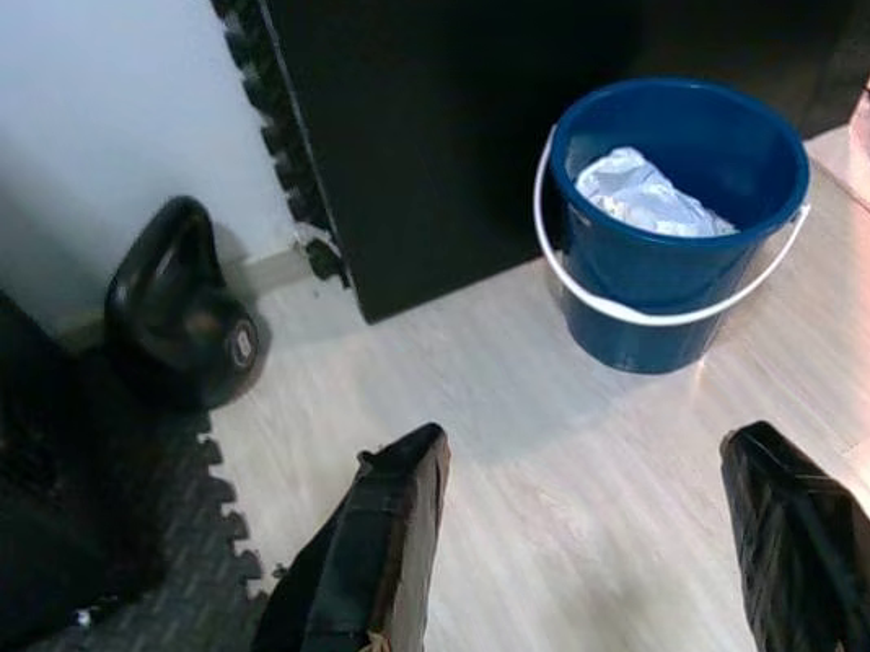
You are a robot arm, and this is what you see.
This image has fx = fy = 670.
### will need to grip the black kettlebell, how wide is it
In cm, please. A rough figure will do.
15 centimeters.

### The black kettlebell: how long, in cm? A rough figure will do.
22 centimeters.

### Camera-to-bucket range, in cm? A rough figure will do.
86 centimeters.

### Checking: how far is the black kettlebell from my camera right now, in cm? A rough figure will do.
77 centimeters.

